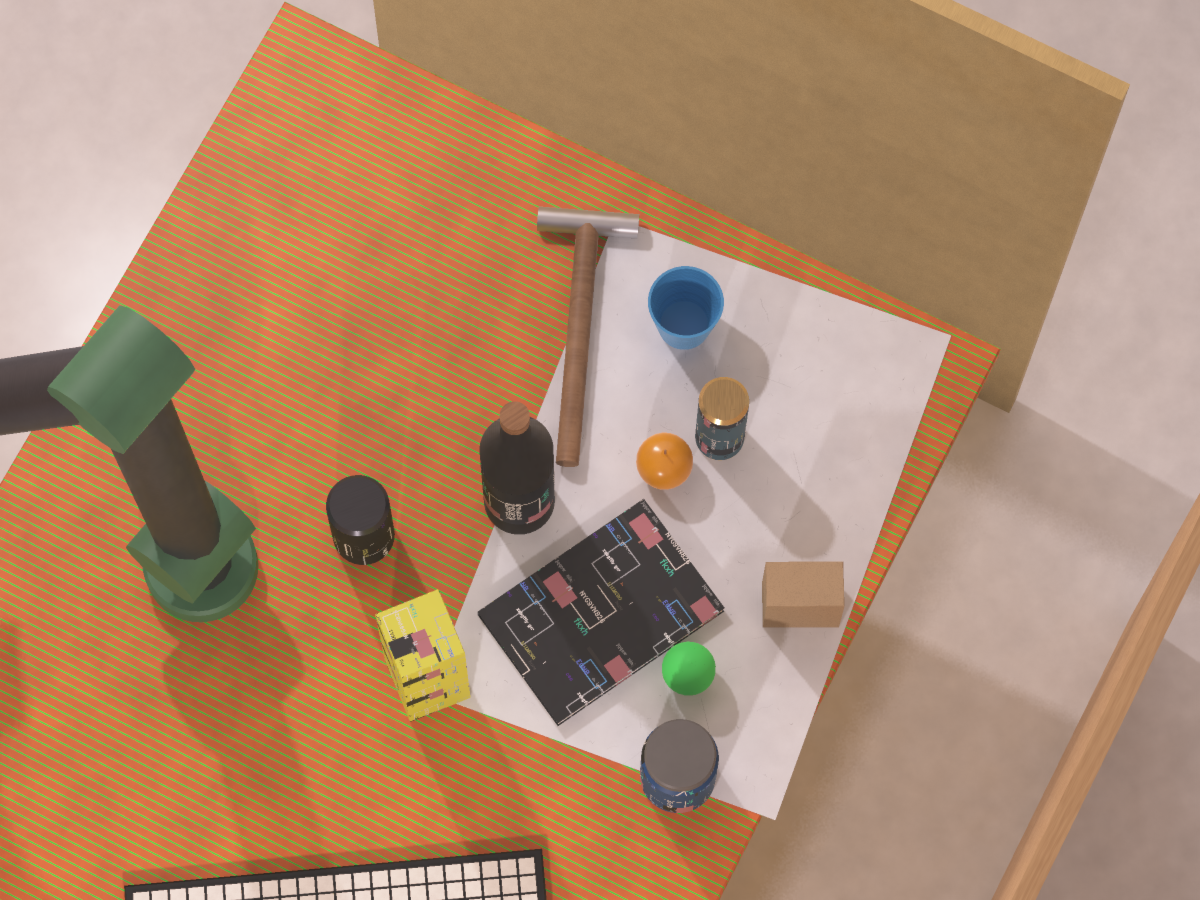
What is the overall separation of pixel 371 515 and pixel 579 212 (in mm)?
439

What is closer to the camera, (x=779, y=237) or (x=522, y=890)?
(x=522, y=890)

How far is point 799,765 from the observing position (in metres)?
4.686

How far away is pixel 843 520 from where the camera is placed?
4016 mm

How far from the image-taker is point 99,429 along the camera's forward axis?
11.141 feet

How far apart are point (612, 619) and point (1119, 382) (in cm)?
112.0

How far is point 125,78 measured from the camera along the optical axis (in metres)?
4.952

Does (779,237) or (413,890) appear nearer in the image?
(413,890)

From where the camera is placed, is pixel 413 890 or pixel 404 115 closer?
pixel 413 890

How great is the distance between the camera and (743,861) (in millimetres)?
4651

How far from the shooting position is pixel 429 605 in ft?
12.408

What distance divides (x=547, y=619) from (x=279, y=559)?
29.5 centimetres

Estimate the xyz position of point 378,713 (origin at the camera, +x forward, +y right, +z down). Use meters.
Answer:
(3.953, -0.233, 0.277)

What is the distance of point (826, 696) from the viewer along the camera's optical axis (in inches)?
185.53

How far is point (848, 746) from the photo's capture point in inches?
184.80

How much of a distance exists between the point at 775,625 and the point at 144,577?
66.8 cm

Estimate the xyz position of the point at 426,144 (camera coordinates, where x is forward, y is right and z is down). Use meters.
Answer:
(4.141, -0.191, -0.337)

